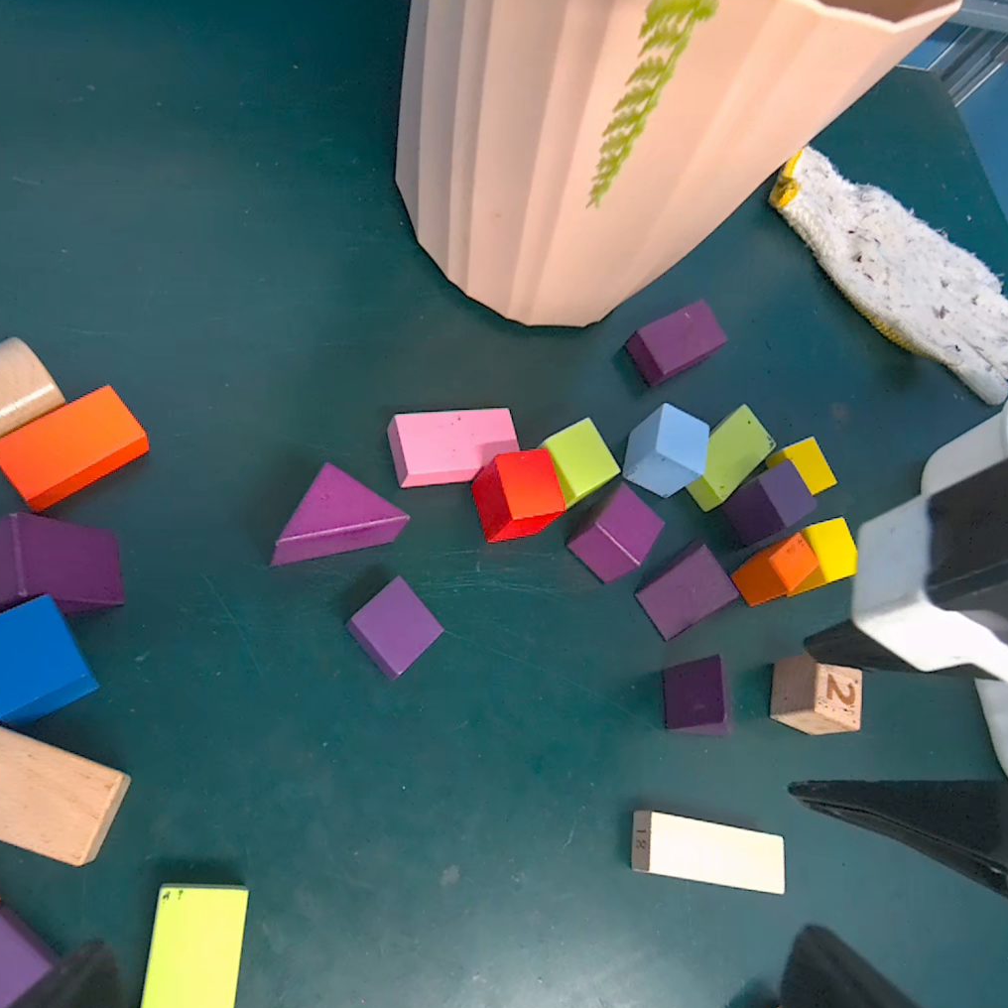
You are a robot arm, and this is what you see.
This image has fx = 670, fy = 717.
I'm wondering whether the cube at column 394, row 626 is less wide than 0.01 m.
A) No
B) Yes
A

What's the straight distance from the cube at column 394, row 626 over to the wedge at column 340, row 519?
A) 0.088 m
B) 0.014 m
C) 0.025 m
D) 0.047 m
D

